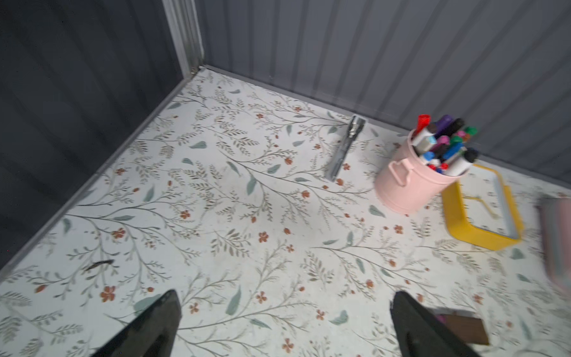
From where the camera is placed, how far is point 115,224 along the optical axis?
1.040 ft

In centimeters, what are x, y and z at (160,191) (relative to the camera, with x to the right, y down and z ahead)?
(-20.4, 2.1, 35.2)

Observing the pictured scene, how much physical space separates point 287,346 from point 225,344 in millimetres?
75

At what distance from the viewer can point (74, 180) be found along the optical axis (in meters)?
0.369

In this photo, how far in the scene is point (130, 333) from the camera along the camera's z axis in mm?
68

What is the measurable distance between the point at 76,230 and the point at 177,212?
132 mm

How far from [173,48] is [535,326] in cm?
81.4

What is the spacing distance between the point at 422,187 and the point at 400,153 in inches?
2.30

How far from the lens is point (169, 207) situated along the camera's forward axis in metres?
0.339

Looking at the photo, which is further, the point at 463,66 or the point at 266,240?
the point at 463,66

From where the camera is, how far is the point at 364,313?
294 millimetres

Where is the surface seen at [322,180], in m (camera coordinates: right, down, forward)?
(0.069, 0.004, 0.400)

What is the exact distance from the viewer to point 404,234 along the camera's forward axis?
0.363 m

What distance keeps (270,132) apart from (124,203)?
277mm

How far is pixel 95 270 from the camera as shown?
0.284 m

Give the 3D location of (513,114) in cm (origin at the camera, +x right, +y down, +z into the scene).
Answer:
(45.9, -12.1, 42.7)

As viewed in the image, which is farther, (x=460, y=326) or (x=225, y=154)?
(x=225, y=154)

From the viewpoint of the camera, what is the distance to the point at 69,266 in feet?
0.929

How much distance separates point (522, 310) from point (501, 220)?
0.427ft

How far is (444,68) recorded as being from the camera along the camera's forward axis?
0.411 m

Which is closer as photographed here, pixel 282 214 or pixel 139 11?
pixel 282 214
